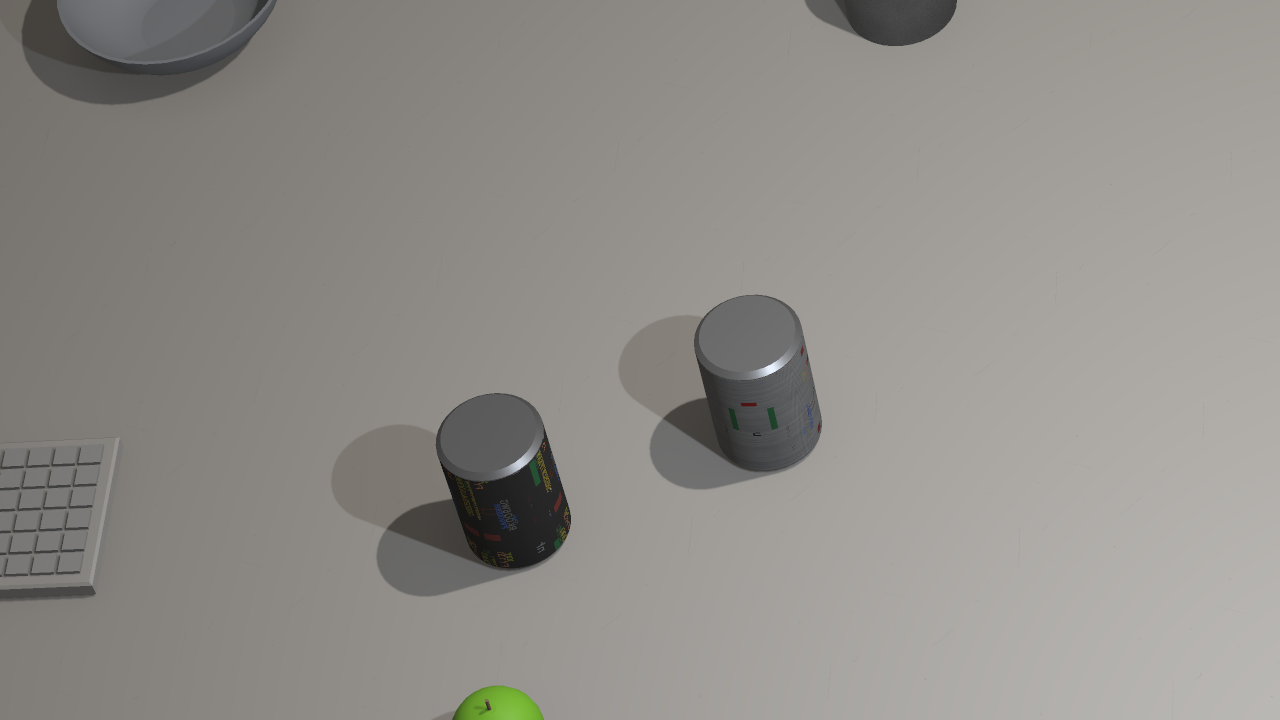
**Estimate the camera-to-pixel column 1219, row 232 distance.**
283cm

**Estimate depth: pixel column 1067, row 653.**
263cm

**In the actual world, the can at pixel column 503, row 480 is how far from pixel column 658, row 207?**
34cm

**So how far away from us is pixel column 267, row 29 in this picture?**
312cm

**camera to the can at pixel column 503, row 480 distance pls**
267cm

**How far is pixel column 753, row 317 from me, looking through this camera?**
271cm

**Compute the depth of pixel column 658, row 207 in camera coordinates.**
294cm

